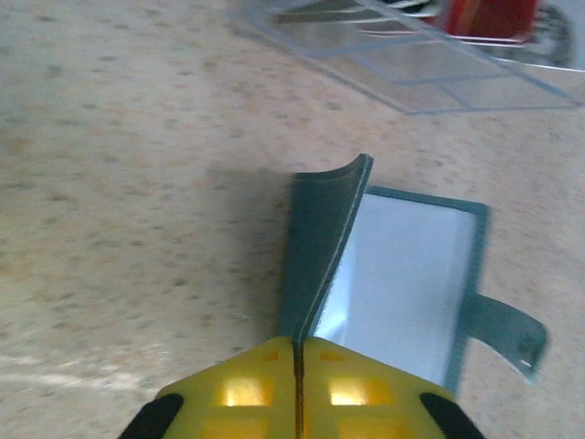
Q: Tell me which of the spot at pixel (209, 381) and the spot at pixel (228, 236) is more distant from the lens.
A: the spot at pixel (228, 236)
Q: What's the z-distance of the spot at pixel (338, 83) from the camera in m?
A: 0.152 m
Q: Find out if the spot at pixel (83, 239) is farther than 0.05 m from the camera
A: yes
Q: How far off is the spot at pixel (499, 210) from whoever took this picture in m?
A: 0.216 m
Q: Give the depth of the spot at pixel (105, 125) relative to the camera. In m, please.
A: 0.114 m
Q: what is distance of the spot at pixel (412, 283) to the camera
In m, please.
A: 0.152 m
Q: How far apart, point to point, are the spot at pixel (412, 283) and the spot at pixel (338, 83) in m?
A: 0.091 m
